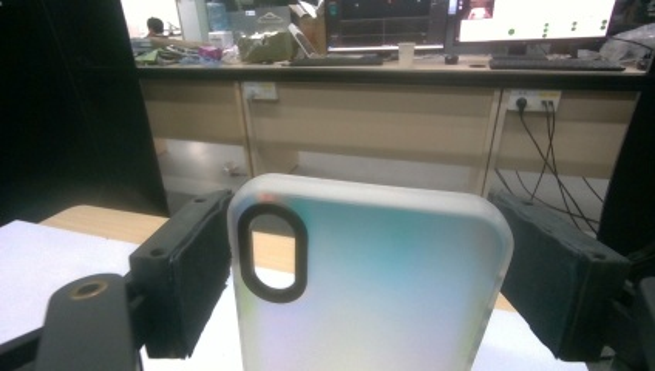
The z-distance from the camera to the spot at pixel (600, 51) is 55.0 inches.
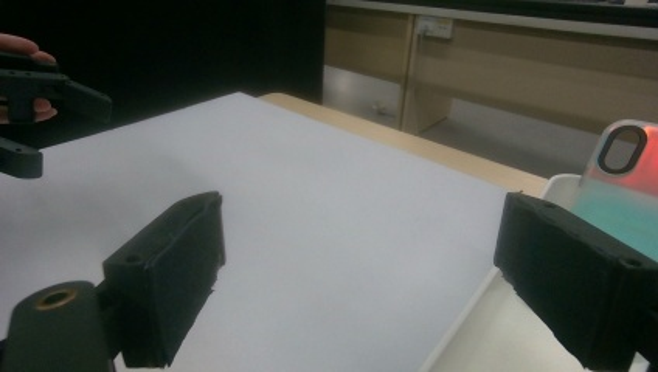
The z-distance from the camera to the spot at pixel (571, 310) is 2.9 inches.
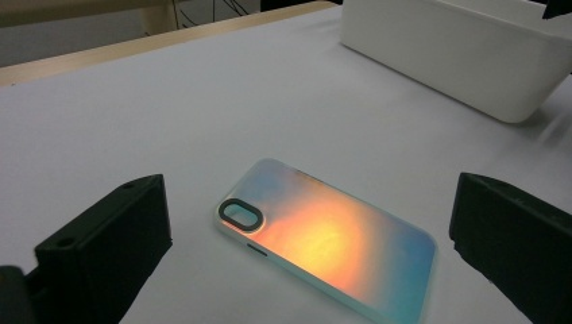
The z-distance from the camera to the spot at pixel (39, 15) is 48.8 inches.
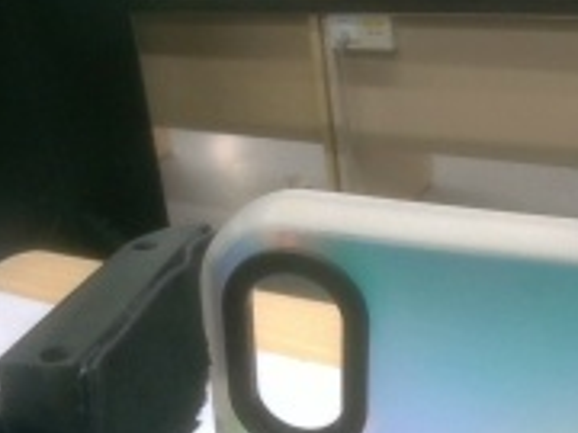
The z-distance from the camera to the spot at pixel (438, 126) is 66.8 inches.
